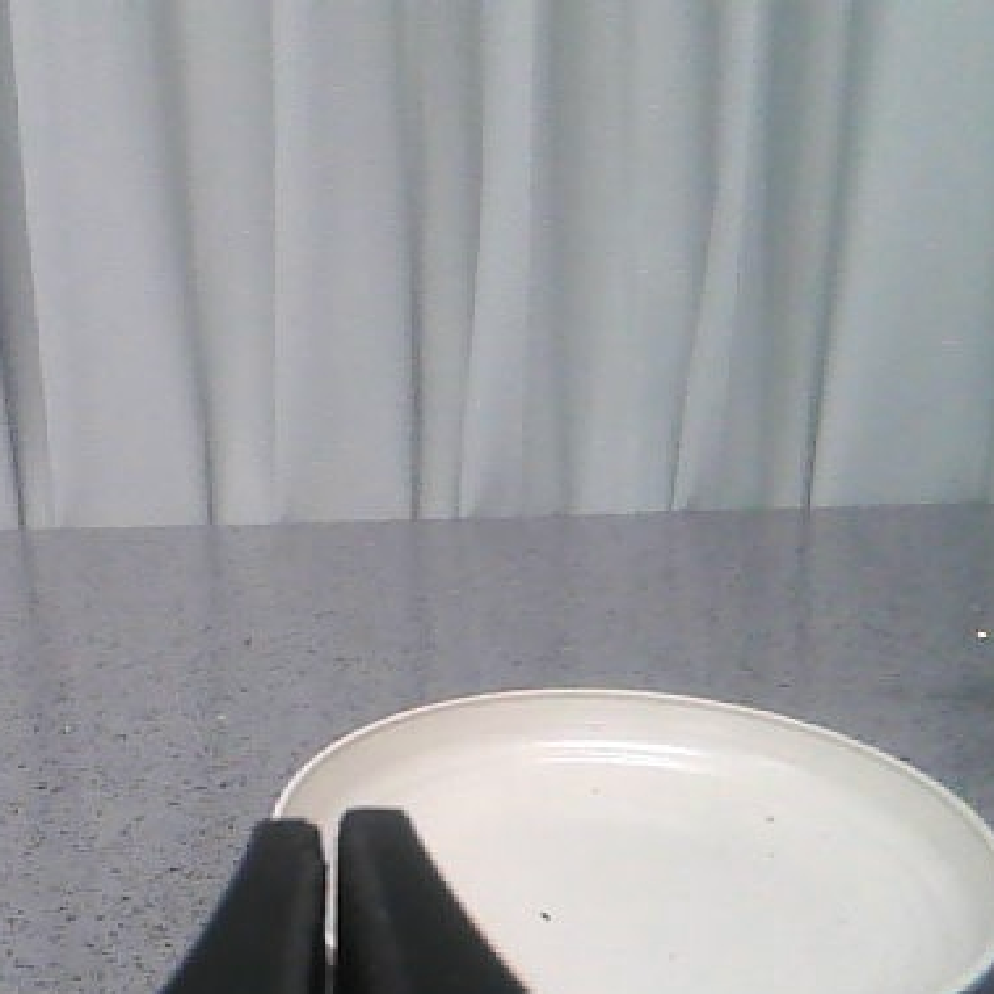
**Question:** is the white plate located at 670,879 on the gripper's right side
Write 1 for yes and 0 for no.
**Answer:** 1

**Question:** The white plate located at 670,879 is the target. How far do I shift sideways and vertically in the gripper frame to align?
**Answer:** right by 10.3 cm, down by 14.9 cm

